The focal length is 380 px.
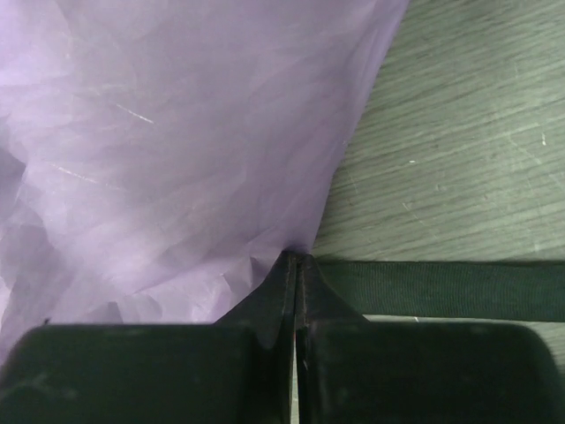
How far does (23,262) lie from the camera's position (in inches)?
7.12

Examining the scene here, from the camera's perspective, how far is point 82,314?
0.183 metres

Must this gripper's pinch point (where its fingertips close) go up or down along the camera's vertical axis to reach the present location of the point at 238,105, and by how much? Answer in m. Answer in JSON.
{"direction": "up", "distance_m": 0.058}

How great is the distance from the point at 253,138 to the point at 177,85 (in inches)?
1.31

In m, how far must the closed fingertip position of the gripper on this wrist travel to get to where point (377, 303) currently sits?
0.039

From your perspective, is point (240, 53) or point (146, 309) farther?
point (146, 309)

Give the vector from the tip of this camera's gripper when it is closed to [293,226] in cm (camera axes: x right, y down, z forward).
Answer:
(-0.1, -1.4, 0.0)

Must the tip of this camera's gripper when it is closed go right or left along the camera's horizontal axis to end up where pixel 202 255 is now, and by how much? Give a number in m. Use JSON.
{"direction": "left", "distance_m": 0.038}

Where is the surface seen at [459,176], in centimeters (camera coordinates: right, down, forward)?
(6.3, -1.3, 13.2)

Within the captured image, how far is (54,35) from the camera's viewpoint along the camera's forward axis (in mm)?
141

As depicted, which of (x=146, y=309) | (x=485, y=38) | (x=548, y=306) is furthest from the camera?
(x=146, y=309)

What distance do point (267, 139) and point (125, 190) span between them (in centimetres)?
6.3

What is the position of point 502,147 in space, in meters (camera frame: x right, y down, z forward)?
(0.075, -0.022, 0.126)

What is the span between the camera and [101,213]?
0.163 meters

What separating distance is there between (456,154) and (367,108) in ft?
0.115

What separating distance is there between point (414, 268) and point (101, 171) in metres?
0.131

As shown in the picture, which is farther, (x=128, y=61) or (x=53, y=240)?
(x=53, y=240)

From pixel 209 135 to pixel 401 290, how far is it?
0.096 metres

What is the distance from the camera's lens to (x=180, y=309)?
0.167 meters

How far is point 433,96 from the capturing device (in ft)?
0.413

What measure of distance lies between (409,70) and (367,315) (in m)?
0.097

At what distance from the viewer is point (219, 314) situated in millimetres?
163

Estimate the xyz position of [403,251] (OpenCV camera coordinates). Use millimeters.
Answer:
(47, 15, 146)

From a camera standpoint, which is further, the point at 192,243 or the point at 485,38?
the point at 192,243

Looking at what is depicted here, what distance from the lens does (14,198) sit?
0.171 meters

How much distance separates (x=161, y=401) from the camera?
0.100ft

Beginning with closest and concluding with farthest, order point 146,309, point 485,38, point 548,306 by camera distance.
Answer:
point 485,38
point 548,306
point 146,309
